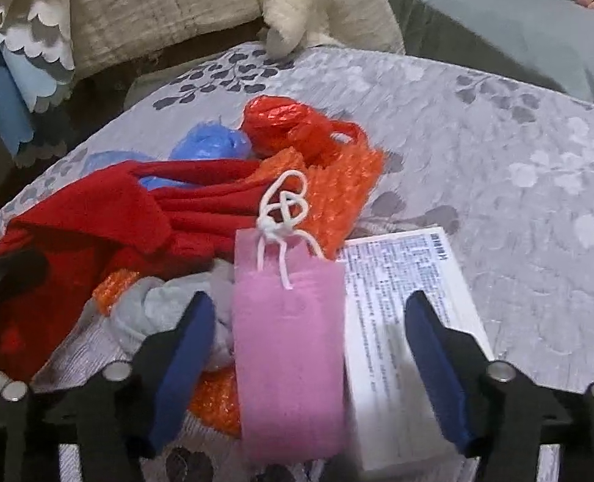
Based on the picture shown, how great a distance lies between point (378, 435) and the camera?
110 millimetres

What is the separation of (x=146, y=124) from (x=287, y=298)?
30.1cm

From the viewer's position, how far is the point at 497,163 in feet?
0.76

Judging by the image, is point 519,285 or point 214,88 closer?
point 519,285

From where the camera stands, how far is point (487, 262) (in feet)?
0.60

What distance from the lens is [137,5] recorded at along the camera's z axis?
401mm

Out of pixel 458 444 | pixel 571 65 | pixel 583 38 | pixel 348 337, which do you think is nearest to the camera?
pixel 458 444

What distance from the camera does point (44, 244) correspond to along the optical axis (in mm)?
141

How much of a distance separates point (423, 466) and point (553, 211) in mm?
174

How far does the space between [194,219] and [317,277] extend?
0.06 m

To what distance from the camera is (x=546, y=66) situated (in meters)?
0.45

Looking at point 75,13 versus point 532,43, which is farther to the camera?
point 532,43

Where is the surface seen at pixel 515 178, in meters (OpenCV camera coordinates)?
(0.147, -0.040, 0.219)

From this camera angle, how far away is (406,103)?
29.9cm

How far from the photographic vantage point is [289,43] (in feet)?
1.21

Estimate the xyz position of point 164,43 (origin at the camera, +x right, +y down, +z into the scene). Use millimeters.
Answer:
(-191, -274, 452)

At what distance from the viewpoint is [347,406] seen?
0.413ft

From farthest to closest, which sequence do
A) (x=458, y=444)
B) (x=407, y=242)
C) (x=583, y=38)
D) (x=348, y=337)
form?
(x=583, y=38) → (x=407, y=242) → (x=348, y=337) → (x=458, y=444)

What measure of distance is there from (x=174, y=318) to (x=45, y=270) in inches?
2.82

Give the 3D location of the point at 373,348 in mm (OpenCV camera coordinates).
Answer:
(28, 40, 132)

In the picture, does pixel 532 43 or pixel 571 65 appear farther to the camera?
pixel 532 43

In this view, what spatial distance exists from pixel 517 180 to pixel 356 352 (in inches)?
6.74

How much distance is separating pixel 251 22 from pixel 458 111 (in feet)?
1.17
